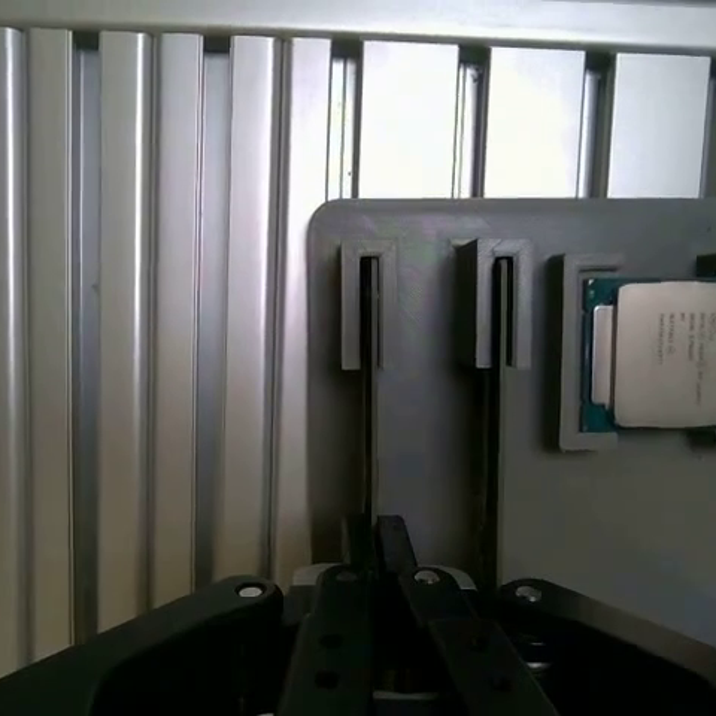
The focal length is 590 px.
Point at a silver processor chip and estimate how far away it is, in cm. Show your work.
Position in the image: (679, 328)
Edges: (678, 282), (678, 427)
Size in the image = 427 - 282 = 145 px
Physical size ≈ 4.2 cm
Depth = focal length * physical size / size in the image = 590 * 4.2 / 145 = 17.1 cm
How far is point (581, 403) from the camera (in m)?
0.17
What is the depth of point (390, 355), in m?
0.18
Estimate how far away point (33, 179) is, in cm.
18.2
